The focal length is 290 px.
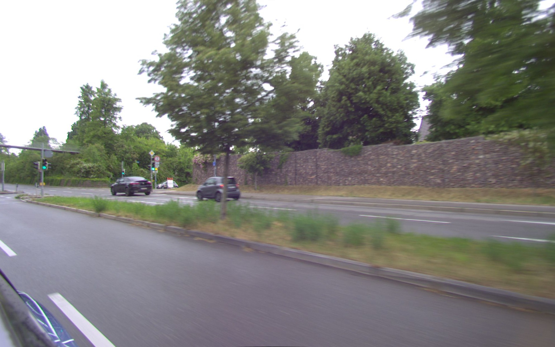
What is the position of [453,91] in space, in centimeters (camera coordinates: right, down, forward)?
(328, -143, 524)

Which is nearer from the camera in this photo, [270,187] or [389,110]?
[389,110]

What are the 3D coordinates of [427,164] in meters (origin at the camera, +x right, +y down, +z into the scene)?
(9.76, -0.48, 18.18)

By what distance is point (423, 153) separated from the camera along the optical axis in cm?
1832

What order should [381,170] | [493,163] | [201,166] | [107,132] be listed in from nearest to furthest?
1. [493,163]
2. [381,170]
3. [201,166]
4. [107,132]

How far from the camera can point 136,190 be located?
23.1m

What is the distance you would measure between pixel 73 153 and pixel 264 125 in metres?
63.0

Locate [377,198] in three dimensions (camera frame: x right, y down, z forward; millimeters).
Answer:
(6542, 1568, 18173)

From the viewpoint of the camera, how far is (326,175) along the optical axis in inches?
895

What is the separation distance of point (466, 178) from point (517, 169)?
2303 millimetres

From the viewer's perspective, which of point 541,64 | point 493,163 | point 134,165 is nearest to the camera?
point 541,64

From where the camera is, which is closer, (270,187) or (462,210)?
(462,210)

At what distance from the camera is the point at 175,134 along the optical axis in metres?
7.64

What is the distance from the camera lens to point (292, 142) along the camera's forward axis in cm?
802

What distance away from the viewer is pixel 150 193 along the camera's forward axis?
23.9 meters

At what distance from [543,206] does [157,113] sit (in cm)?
1592

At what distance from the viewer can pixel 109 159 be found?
181ft

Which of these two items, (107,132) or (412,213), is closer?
(412,213)

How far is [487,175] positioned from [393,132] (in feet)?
22.4

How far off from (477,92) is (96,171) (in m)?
52.2

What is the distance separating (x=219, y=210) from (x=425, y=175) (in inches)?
554

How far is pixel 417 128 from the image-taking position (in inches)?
903

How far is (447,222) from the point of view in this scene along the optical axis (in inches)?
368
